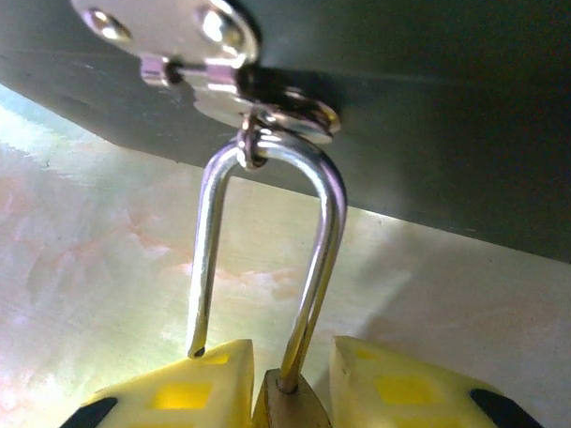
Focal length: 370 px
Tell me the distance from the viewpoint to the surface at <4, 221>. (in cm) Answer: Roughly 17.5 centimeters
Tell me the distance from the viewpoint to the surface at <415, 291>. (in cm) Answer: Roughly 9.2 centimeters
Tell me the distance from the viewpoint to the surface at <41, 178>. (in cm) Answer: Roughly 17.2 centimeters
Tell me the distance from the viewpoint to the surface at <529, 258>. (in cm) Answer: Roughly 8.4 centimeters
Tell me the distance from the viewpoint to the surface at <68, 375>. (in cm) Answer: Roughly 13.2 centimeters
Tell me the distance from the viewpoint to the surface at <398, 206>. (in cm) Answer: Roughly 8.4 centimeters
